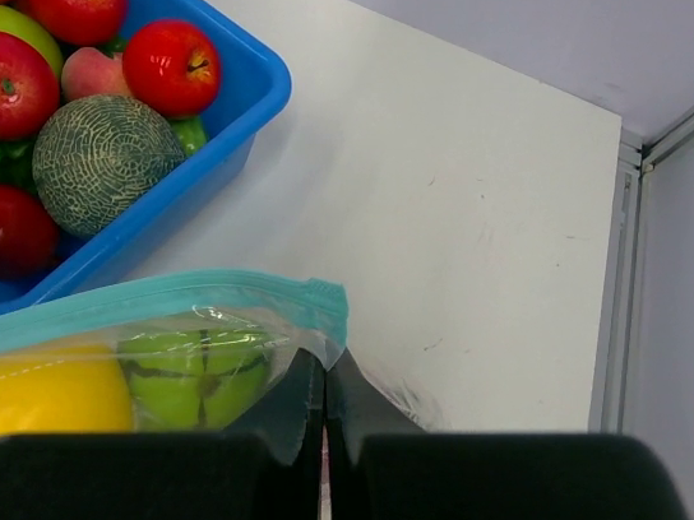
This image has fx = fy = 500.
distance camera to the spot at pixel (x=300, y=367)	11.4 cm
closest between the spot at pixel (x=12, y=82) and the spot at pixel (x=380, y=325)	The spot at pixel (x=12, y=82)
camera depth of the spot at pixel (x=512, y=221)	57.3 cm
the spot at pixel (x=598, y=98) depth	66.9 cm
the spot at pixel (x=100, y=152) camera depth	36.0 cm
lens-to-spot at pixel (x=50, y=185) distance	36.6 cm
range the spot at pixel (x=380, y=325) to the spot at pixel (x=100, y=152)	28.5 cm
